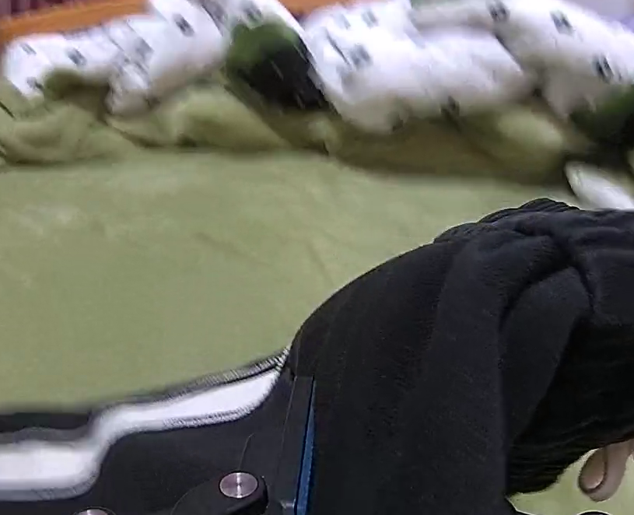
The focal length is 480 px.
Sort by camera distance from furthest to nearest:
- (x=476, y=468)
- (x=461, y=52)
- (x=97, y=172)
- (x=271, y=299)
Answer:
(x=97, y=172) > (x=461, y=52) > (x=271, y=299) > (x=476, y=468)

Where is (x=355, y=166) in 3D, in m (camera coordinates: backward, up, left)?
(-0.689, 0.131, -0.055)

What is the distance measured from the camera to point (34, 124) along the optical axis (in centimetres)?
67.1

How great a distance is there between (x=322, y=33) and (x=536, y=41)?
1.077ft

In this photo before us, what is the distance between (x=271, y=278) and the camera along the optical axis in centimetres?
44.0

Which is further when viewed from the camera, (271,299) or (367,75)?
(367,75)

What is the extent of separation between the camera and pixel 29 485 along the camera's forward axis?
21.8 centimetres

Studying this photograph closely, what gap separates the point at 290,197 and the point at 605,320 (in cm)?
52.0

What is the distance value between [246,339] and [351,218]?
22.7 centimetres

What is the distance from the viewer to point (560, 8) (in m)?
0.534

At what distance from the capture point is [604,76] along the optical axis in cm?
52.8

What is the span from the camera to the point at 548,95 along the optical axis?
602mm

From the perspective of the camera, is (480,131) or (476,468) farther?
(480,131)

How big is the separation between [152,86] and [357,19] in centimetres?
35.0

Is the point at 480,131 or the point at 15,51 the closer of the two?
the point at 480,131

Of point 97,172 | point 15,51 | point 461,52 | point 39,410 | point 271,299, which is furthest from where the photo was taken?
point 15,51

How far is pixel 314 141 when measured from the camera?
2.342 feet

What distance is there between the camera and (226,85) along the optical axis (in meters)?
0.717

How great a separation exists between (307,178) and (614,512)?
533 millimetres

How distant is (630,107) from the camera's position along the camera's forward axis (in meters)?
0.525

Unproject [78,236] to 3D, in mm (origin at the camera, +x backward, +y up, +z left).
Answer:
(-505, 26, 275)

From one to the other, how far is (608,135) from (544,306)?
633 mm

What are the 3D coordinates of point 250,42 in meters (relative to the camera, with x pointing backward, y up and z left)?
(-0.670, 0.323, 0.104)
